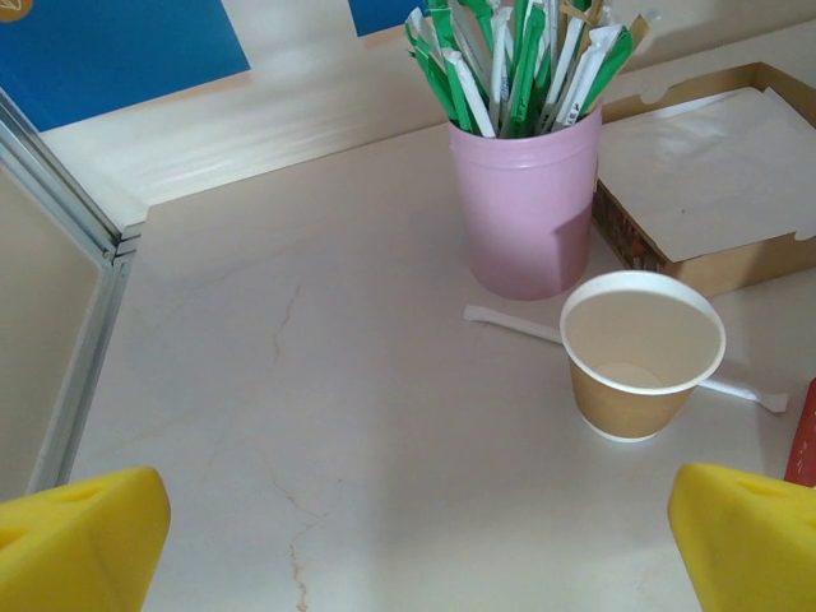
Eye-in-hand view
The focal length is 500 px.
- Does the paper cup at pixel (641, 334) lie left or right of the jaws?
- Right
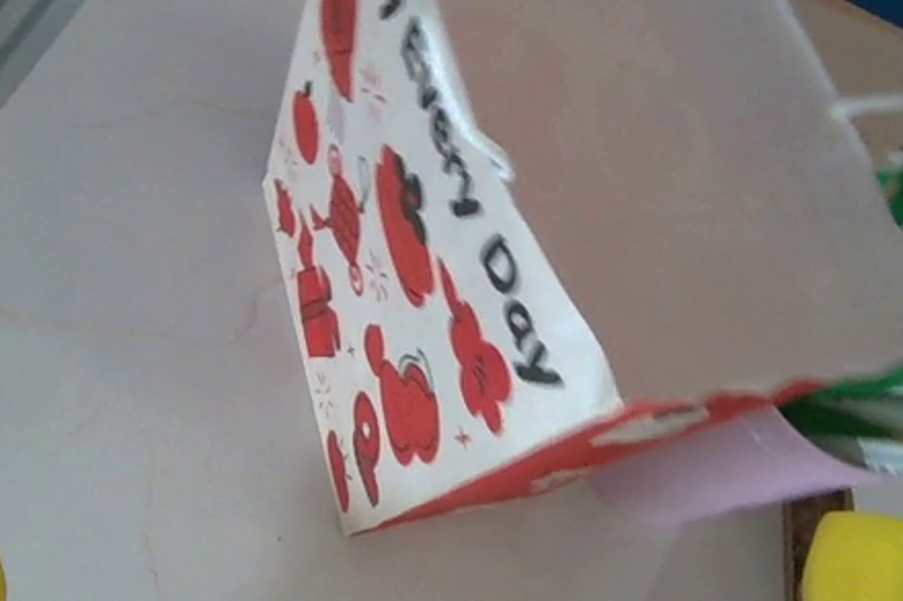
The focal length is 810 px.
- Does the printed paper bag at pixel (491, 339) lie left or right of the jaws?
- Right
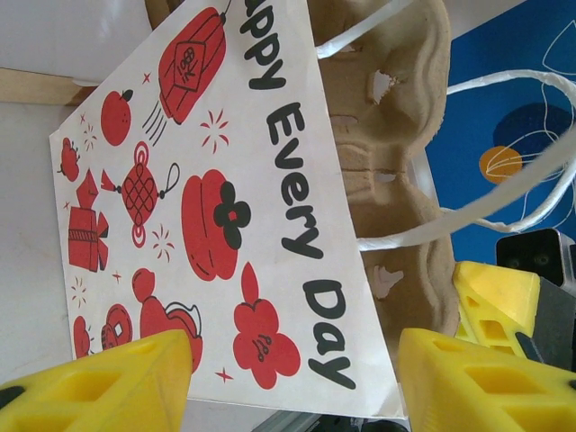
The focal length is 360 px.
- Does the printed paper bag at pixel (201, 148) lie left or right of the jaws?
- Left
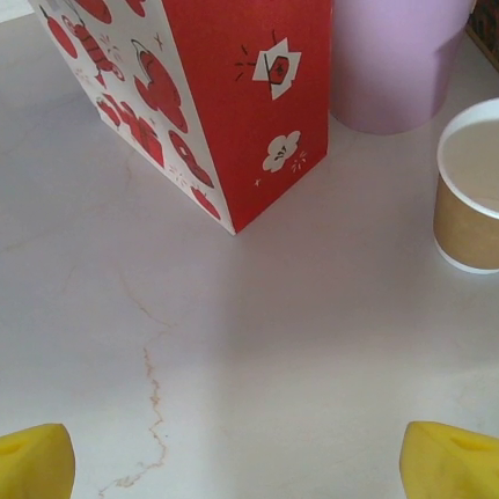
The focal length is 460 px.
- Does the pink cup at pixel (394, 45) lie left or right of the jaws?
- Right
